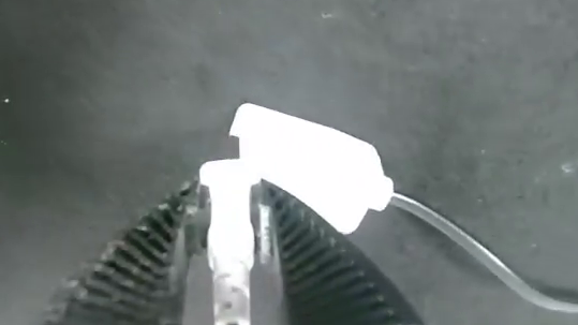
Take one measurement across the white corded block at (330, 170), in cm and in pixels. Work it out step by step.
Physical size ≈ 6.4 cm
Opposite edges: (239, 108), (383, 207)
Apparent size = √((383 − 239)² + (207 − 108)²) = 175 px
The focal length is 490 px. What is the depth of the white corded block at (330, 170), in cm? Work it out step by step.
Distance = focal length × physical size ÷ apparent size = 490 × 6.4 ÷ 175 = 17.9 cm
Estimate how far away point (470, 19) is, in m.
0.15
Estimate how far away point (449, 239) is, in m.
0.19
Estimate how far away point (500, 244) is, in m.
0.19
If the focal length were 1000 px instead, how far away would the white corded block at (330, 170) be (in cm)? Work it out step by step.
Distance = focal length × physical size ÷ apparent size = 1000 × 6.4 ÷ 175 = 36.6 cm
